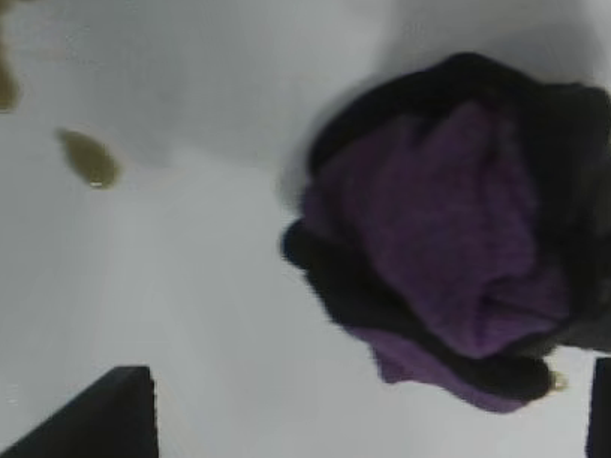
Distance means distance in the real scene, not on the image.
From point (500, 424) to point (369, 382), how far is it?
39mm

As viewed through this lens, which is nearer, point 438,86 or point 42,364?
point 438,86

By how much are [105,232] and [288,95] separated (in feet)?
0.237

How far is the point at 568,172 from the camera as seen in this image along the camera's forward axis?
13.8 cm

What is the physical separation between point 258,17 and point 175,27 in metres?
0.022

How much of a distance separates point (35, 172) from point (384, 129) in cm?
10.8

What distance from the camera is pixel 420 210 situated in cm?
14.9

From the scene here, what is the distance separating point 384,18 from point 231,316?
97 mm

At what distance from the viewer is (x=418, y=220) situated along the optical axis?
5.88 inches

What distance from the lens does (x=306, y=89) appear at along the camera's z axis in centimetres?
19.0

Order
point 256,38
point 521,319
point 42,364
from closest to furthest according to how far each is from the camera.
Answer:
point 521,319
point 256,38
point 42,364

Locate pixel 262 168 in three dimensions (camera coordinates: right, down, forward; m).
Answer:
(-0.011, -0.016, 0.203)

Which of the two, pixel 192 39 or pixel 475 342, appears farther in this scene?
pixel 192 39

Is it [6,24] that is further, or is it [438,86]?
[6,24]

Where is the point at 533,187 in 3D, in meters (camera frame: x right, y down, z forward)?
(0.042, -0.008, 0.138)

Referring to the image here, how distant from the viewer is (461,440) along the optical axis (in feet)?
0.722

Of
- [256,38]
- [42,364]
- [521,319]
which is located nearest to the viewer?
[521,319]

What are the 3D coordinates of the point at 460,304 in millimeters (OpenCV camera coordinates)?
(30, 15, 146)

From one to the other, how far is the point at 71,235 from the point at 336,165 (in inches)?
3.62

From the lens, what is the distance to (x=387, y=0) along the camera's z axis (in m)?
0.176

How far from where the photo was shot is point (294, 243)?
0.596ft

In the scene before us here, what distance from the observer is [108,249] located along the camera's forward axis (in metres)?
0.229

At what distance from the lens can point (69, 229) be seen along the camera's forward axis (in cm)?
23.1
